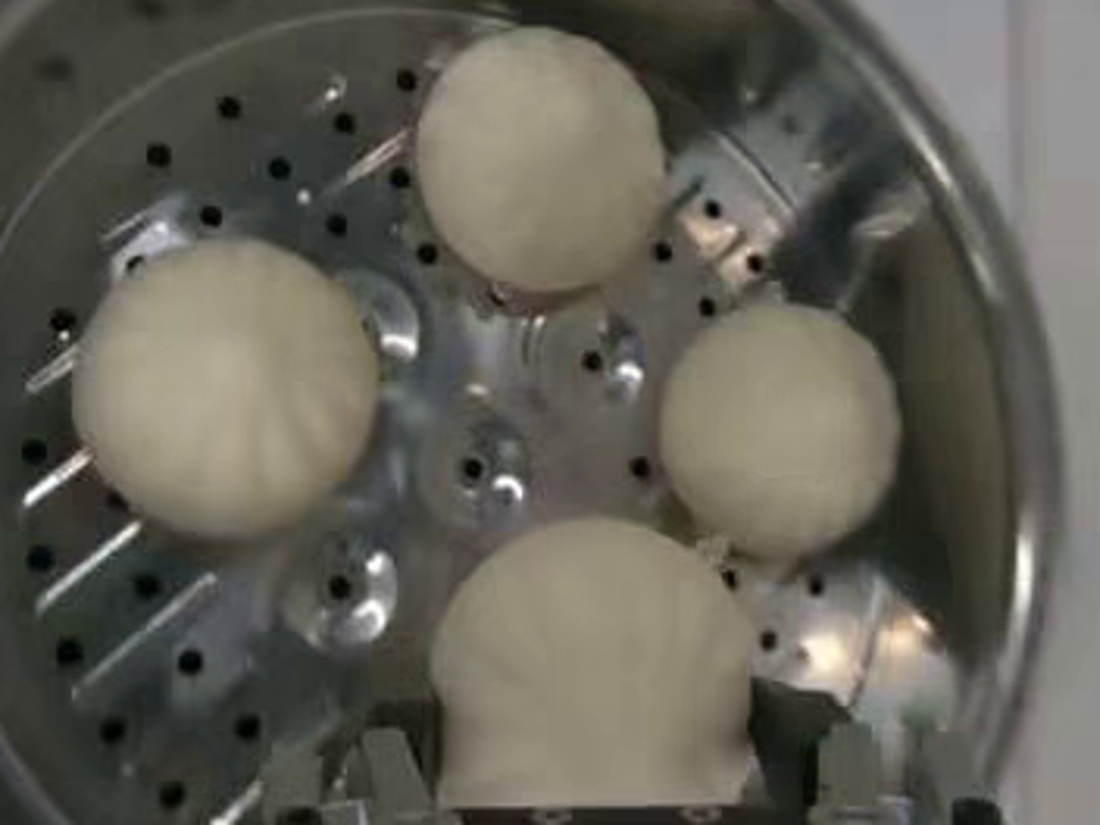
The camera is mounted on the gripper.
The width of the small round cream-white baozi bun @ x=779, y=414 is 0.068 m.
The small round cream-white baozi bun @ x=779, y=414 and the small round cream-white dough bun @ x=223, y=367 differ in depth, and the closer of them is the small round cream-white dough bun.
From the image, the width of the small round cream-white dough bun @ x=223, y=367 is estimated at 0.071 m.
